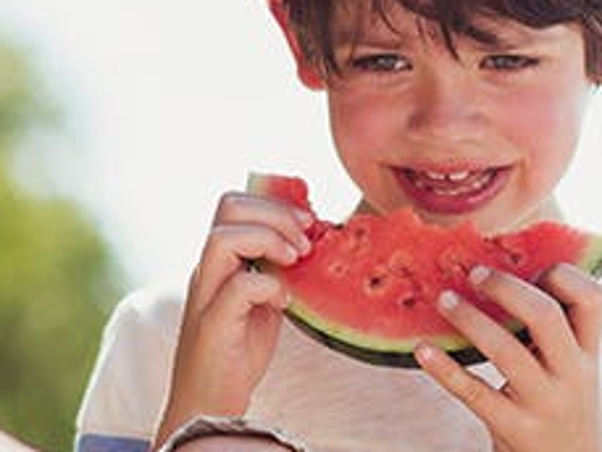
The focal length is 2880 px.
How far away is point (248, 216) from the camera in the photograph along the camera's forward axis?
3.19m

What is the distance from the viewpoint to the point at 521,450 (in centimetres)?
293

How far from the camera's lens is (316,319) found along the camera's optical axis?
324cm

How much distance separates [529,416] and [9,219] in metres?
31.9

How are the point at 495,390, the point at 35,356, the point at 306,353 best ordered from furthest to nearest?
the point at 35,356, the point at 306,353, the point at 495,390

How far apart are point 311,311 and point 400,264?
0.12m

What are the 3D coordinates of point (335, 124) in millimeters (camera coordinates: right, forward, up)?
(41, 3384, 119)

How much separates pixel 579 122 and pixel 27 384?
32.9m

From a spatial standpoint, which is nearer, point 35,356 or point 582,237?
point 582,237

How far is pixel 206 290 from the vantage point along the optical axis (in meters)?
3.12

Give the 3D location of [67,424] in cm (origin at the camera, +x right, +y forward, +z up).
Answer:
(-307, 3799, -261)

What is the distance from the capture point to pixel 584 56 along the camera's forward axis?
3417 millimetres

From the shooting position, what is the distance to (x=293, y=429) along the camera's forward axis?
3.43 m

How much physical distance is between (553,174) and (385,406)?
1.11 ft

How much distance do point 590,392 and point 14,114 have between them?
121 ft

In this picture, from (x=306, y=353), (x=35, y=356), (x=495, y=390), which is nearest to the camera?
(x=495, y=390)

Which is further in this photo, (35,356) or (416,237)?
(35,356)

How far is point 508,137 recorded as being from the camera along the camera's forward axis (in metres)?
3.29

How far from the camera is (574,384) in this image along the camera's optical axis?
2.94 meters

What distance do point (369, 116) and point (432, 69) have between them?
103 millimetres

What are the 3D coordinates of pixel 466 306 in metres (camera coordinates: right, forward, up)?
(0.17, 3.00, -0.08)

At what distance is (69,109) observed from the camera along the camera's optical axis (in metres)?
41.6
